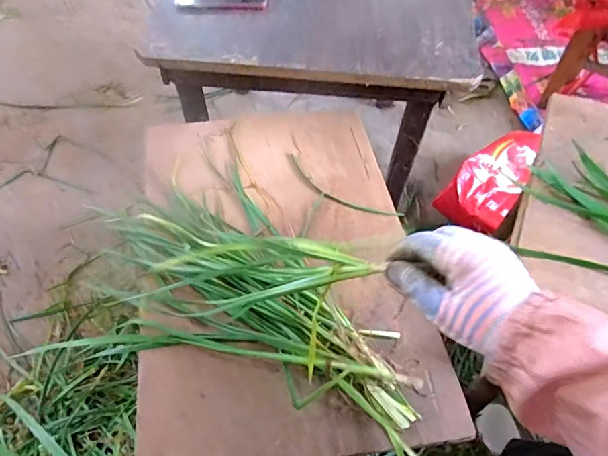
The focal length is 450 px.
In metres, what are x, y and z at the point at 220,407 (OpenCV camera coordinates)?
(-0.089, 0.189, 0.456)

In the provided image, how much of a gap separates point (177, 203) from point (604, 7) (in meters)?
1.111

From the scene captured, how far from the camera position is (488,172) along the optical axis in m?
1.025

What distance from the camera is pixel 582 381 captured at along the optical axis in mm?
279

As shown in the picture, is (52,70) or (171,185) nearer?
(171,185)

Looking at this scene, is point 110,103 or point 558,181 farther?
point 110,103

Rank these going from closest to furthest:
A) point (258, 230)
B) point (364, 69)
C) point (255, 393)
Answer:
point (255, 393) < point (258, 230) < point (364, 69)

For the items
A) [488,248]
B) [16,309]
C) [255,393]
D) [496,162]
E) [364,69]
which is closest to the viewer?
[488,248]

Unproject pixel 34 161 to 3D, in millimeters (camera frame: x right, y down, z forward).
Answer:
(-724, -175, 1196)

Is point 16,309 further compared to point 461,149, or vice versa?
point 461,149

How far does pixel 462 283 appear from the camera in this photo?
0.331m

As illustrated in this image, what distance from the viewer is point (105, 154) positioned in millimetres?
1235

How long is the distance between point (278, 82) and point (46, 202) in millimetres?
694

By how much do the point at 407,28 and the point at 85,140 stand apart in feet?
2.950

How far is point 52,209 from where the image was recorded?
1.094m

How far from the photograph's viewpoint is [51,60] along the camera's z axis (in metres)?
1.503

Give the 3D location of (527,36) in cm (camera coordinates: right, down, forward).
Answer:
(71.6, -60.7, 159.5)

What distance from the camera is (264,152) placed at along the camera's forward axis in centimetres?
71.6

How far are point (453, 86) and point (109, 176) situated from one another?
87.3cm

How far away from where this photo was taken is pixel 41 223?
3.491 ft

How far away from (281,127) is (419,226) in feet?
1.715

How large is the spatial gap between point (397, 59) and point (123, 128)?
84.1cm

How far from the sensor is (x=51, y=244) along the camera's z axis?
3.377 ft
